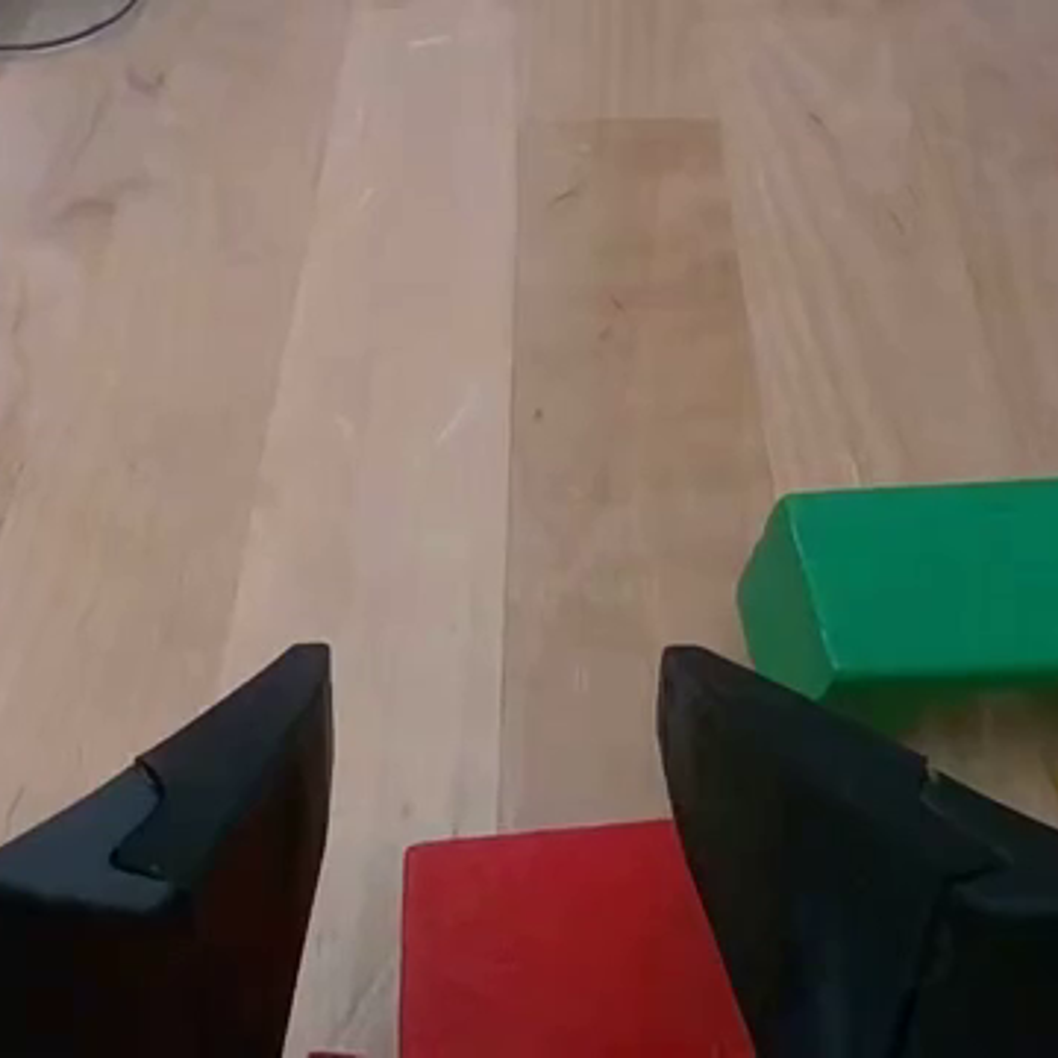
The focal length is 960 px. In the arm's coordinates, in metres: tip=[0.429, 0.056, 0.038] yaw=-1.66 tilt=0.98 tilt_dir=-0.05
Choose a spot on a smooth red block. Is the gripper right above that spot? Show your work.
Smooth red block: pixel (565, 938)
Spot straight below the gripper: (494, 825)
Gap right in the image: about 0.008 m
Gap up in the image: about -0.018 m
Image right, in the arm's axes = (cos(yaw), sin(yaw)) = (cos(-1.66), sin(-1.66)) = (-0.089, -0.996)
Image up, in the arm's axes = (-sin(yaw), cos(yaw)) = (0.996, -0.089)
Move = gap right * image right + gap up * image up = 0.008 * (-0.089, -0.996) + (-0.018) * (0.996, -0.089) = (-0.019, -0.006) m
Goal = tip + move = (0.429, 0.056) + (-0.019, -0.006) = (0.410, 0.050) m
Length of the move = sqrt((-0.019)^2 + (-0.006)^2) = 0.01992 m
Lined up (within 0.02 m)? 0.01992 < 0.02, so yes
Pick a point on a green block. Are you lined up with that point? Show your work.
Green block: pixel (1006, 589)
Spot straight below the gripper: (494, 825)
Gap right in the image: about 0.069 m
Gap up in the image: about 0.020 m
Image right, in the arm's axes = (cos(yaw), sin(yaw)) = (cos(-1.66), sin(-1.66)) = (-0.089, -0.996)
Image up, in the arm's axes = (-sin(yaw), cos(yaw)) = (0.996, -0.089)
Move = gap right * image right + gap up * image up = 0.069 * (-0.089, -0.996) + 0.020 * (0.996, -0.089) = (0.014, -0.071) m
Goal = tip + move = (0.429, 0.056) + (0.014, -0.071) = (0.443, -0.015) m
Length of the move = sqrt(0.014^2 + (-0.071)^2) = 0.072 m
Lined up (within 0.02 m)? 0.072 >= 0.02, so no
